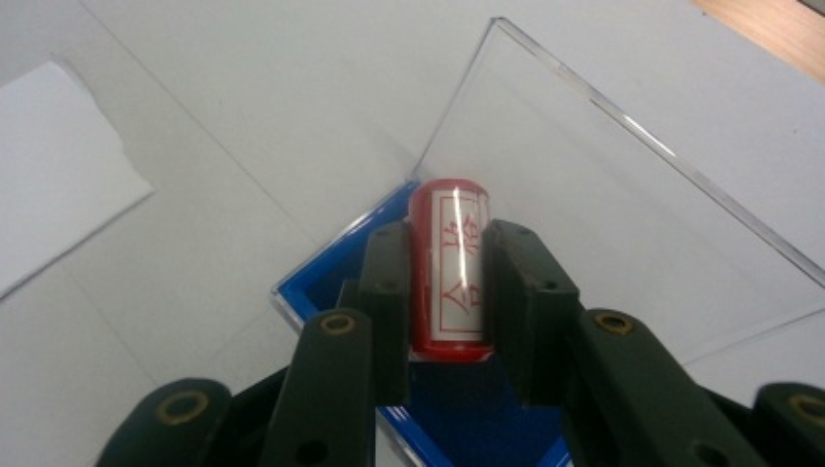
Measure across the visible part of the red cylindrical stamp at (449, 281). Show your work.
Actual span ≈ 4.3 cm
Opposite edges: (449, 179), (449, 360)
Apparent span = 360 - 179 = 181 px
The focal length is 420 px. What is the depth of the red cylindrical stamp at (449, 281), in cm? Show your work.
Distance = focal length * actual span / apparent span = 420 * 4.3 / 181 = 10.0 cm
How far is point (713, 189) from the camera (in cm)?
23.8
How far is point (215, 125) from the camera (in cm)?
22.9
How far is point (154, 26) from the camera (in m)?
0.252
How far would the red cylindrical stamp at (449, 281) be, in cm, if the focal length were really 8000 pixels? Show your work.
Distance = focal length * actual span / apparent span = 8000 * 4.3 / 181 = 190.1 cm
